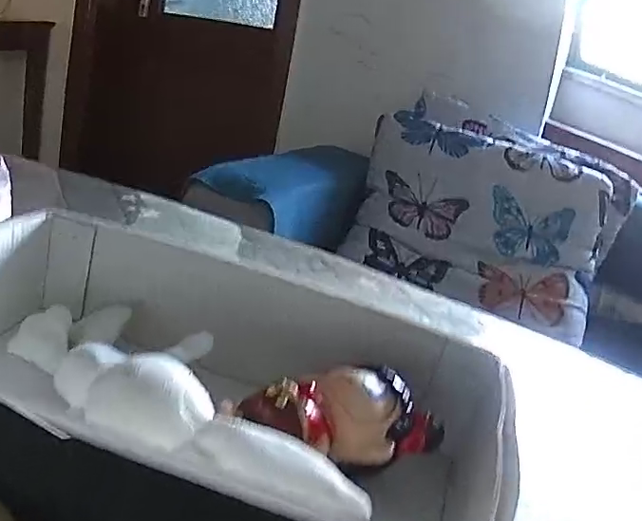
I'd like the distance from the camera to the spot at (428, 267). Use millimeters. 1630 millimeters.
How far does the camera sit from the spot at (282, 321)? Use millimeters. 388 millimeters.
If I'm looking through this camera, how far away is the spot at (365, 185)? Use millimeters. 1844 millimeters.
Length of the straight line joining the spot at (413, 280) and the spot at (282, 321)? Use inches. 49.0 inches.
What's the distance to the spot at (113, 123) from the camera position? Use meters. 2.673 meters.
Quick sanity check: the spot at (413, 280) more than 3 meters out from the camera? Nope.
